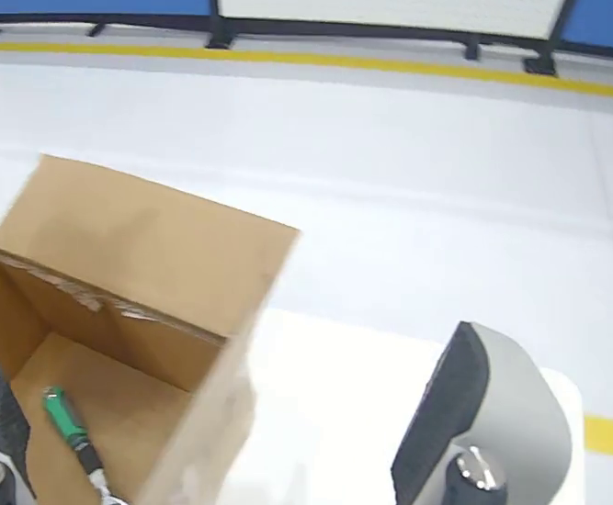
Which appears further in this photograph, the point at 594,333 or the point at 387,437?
the point at 594,333

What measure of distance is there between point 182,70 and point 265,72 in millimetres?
403

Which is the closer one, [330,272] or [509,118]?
[330,272]

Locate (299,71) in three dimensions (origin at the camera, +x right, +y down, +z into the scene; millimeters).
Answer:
(-28, -815, 2132)

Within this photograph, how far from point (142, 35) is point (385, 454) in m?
2.535

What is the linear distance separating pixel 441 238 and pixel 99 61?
188.2cm

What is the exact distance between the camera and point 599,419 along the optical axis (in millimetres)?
1134

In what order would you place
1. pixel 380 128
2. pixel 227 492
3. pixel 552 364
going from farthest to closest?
pixel 380 128, pixel 552 364, pixel 227 492

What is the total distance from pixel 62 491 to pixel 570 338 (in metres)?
1.325

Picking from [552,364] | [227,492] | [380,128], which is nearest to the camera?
[227,492]

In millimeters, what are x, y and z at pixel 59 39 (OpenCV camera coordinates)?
(-1324, -1157, 2360)

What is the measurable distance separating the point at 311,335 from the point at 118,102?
1864 mm

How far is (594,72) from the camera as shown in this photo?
211.8cm

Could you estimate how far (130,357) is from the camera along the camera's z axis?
0.481 metres

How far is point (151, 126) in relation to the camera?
6.209 feet

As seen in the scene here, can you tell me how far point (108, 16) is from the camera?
2415 millimetres

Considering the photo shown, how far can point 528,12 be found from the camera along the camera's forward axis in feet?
6.995

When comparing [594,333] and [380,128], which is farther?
[380,128]

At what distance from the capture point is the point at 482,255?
1.477m

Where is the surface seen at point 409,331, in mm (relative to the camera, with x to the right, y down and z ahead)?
(298, 233, 1301)

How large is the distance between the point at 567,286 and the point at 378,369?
1.137 m

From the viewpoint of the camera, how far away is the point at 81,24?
245.9 centimetres

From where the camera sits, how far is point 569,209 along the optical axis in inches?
63.20
